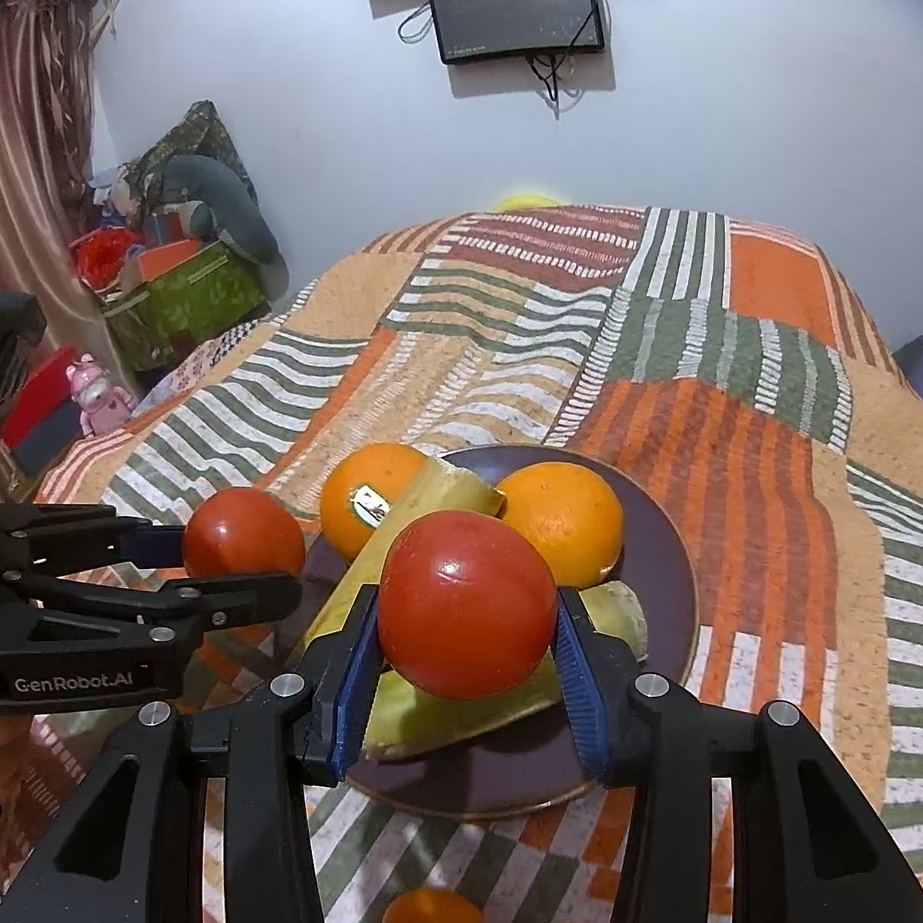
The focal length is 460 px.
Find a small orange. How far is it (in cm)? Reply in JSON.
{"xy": [565, 510], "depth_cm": 17.9}
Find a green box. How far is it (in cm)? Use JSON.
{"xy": [201, 297], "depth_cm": 120.6}
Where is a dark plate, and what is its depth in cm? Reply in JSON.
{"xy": [524, 767], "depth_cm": 14.5}
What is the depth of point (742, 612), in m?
0.17
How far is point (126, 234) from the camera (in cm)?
107.9
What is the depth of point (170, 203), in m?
1.07
